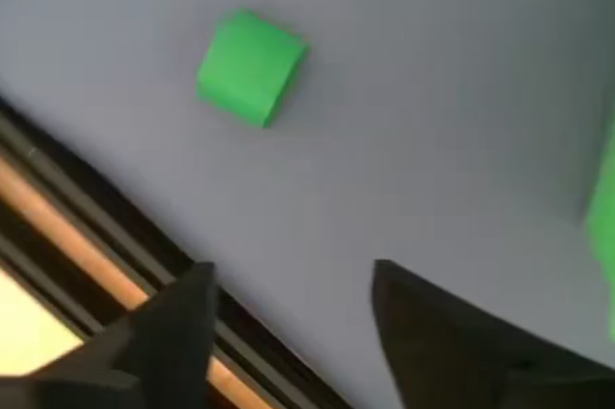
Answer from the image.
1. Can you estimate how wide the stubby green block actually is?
35 mm.
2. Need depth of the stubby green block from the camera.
170 mm.
